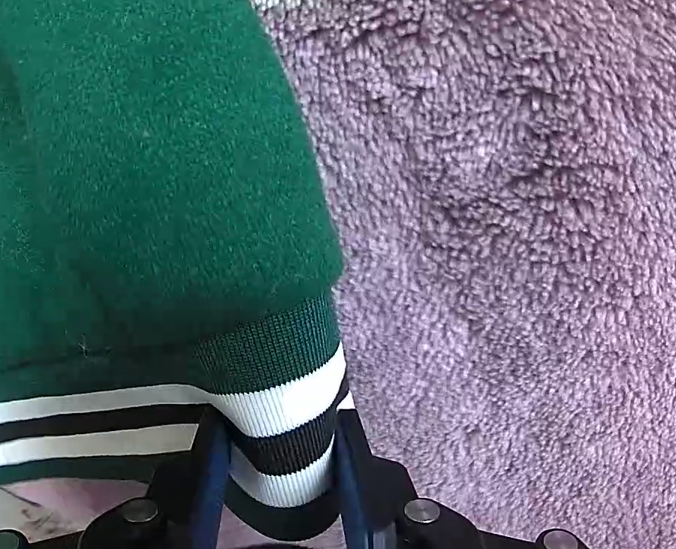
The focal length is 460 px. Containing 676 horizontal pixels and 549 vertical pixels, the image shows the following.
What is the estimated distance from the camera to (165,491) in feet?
0.240

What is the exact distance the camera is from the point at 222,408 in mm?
95

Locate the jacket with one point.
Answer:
(43,94)

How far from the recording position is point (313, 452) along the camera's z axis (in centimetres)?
9.5

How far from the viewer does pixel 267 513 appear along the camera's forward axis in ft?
0.338

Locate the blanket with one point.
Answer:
[622,169]
